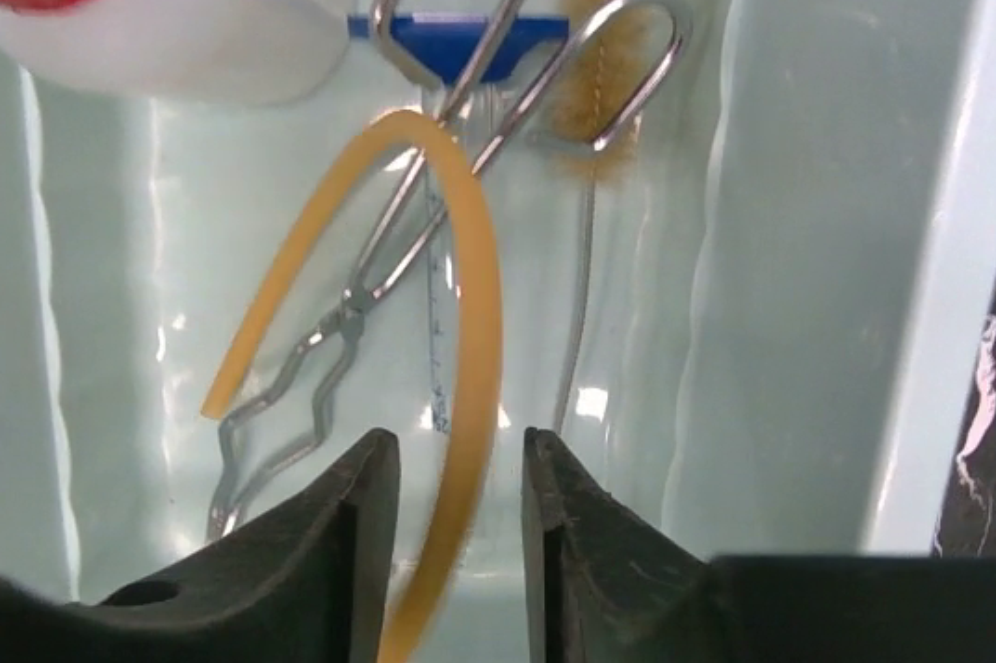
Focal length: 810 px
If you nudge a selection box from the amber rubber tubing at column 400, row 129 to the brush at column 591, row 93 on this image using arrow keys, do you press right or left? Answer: Right
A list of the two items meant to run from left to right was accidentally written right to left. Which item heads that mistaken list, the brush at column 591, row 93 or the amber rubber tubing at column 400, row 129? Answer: The brush
